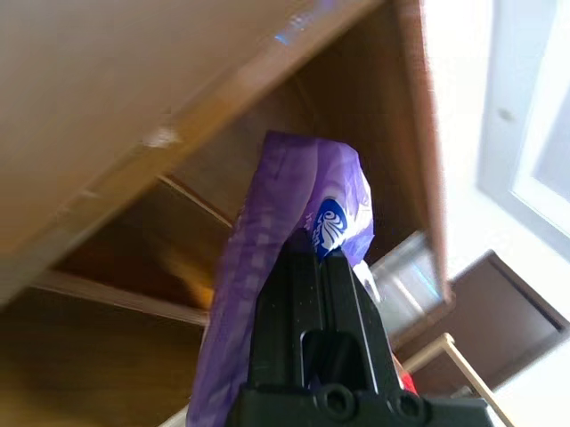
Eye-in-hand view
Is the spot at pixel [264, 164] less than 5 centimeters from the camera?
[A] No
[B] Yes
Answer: A
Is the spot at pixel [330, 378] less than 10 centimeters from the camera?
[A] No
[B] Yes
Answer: B
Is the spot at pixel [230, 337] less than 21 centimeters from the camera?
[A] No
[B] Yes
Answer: B
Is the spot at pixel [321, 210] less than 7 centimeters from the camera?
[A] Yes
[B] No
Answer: B
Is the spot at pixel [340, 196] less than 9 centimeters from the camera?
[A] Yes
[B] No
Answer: B
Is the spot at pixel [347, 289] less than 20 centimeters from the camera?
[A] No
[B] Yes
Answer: B
